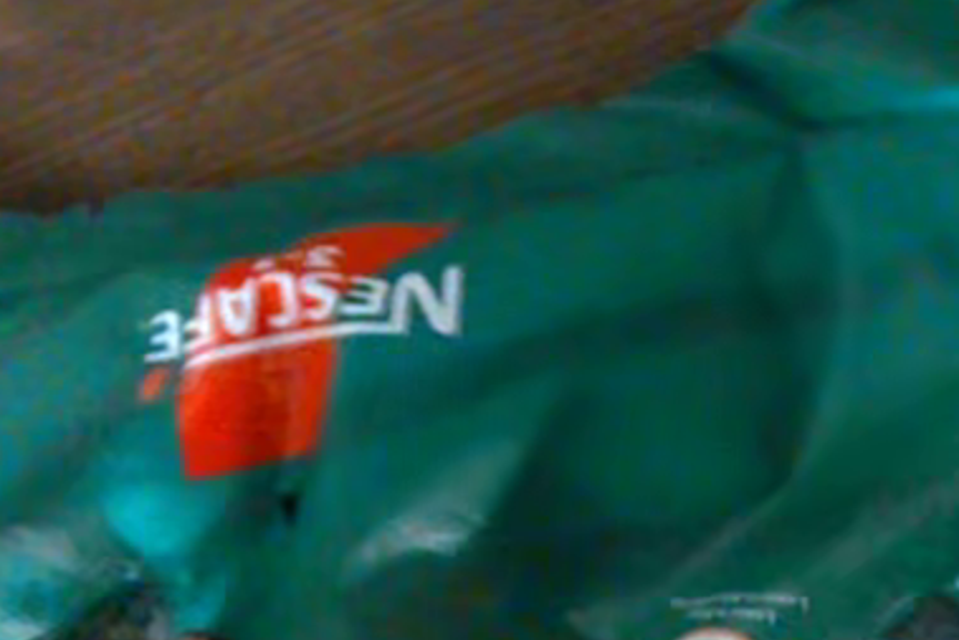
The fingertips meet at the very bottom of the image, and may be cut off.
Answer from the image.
### What's the tool-frame vertical offset between the gripper's line and the green packet seen at (x=535, y=423)?
Up: 0.030m.

